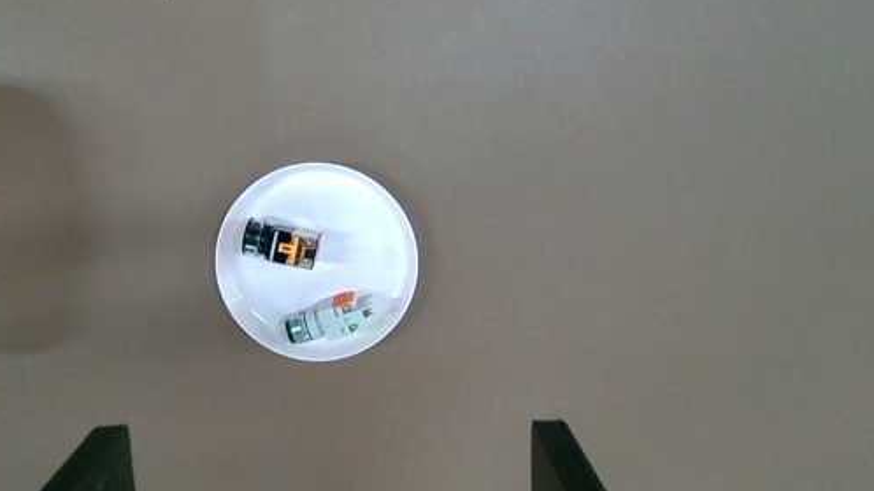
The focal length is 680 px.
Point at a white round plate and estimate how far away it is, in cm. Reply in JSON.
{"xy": [365, 251], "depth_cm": 63.3}
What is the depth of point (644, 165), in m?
0.622
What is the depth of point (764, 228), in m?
0.626
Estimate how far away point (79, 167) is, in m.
0.633
